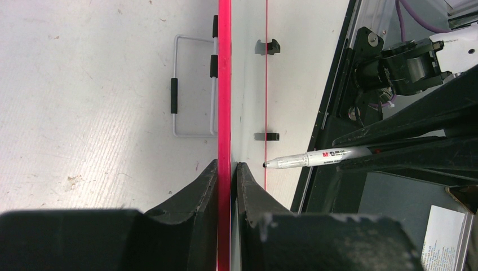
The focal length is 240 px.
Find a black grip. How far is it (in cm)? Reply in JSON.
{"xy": [173, 79], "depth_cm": 36.5}
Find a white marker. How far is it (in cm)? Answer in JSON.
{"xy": [314, 158], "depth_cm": 16.1}
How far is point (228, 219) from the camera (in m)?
0.112
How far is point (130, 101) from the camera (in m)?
0.346
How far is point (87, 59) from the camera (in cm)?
32.3
